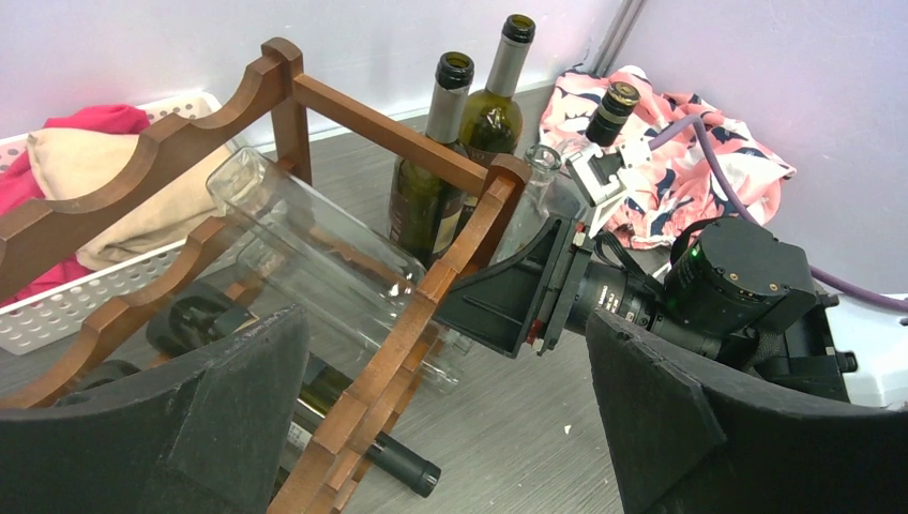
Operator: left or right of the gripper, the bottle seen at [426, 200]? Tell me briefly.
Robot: To center on the bottle seen at [426, 200], the arm must translate left.
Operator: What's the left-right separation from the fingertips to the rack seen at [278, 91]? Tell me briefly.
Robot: Taken left-right from the claw, the rack seen at [278, 91] is located 13.9 cm left.
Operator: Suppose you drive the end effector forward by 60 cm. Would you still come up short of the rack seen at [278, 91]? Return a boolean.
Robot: false
